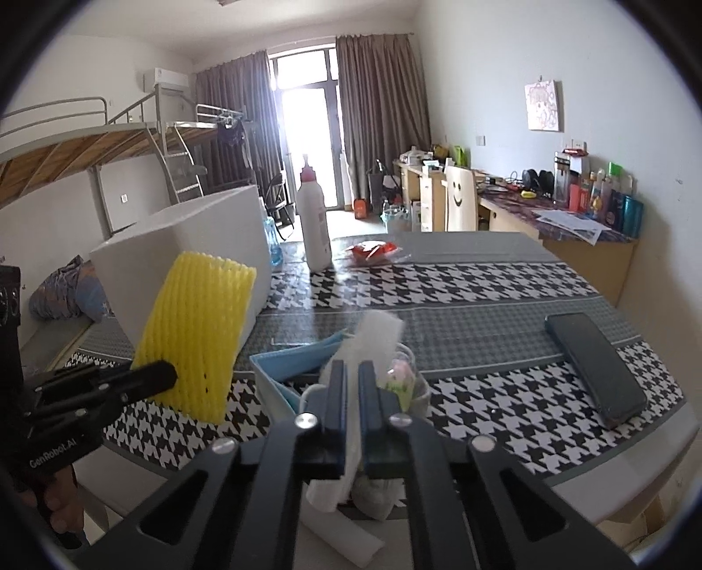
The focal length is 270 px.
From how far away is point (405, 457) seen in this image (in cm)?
6.7

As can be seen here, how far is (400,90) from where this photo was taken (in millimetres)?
2828

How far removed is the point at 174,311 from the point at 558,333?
0.354 meters

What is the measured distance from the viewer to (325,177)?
3658mm

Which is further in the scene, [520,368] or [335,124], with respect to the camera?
[335,124]

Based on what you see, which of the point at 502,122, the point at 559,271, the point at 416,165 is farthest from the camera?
the point at 416,165

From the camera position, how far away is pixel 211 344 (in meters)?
0.147

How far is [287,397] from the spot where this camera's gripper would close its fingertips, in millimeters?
79

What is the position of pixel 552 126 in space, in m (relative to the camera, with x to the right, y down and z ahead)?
(1.042, -0.893, 0.881)

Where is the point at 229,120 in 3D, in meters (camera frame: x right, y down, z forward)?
(-1.396, -2.028, 2.338)

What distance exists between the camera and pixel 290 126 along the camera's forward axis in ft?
10.626

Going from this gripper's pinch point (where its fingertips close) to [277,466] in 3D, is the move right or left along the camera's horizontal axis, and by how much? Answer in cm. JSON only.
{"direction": "left", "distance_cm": 2.0}

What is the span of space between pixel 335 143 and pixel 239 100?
5.306 feet

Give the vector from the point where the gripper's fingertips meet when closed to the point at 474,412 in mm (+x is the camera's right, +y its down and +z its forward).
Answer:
(100, 57, 62)

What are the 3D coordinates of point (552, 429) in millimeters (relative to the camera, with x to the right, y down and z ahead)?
(166, 109, 156)

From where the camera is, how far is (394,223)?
8.412 ft

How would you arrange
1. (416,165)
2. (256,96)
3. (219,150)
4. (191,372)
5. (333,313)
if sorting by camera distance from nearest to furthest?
1. (191,372)
2. (333,313)
3. (416,165)
4. (256,96)
5. (219,150)

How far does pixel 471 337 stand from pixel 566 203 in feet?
3.502

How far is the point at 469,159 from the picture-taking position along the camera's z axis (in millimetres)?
2112

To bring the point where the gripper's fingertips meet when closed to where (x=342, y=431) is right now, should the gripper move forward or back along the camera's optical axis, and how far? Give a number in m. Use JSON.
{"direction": "back", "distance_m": 0.052}

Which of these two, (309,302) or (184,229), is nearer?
(184,229)

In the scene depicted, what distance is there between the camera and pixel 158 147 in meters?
1.437

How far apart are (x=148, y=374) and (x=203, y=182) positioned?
4.277 m

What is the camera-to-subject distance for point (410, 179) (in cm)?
242.2

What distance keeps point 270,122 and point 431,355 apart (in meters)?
3.940

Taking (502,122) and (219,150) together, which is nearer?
(502,122)

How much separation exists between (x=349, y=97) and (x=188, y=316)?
3892 millimetres
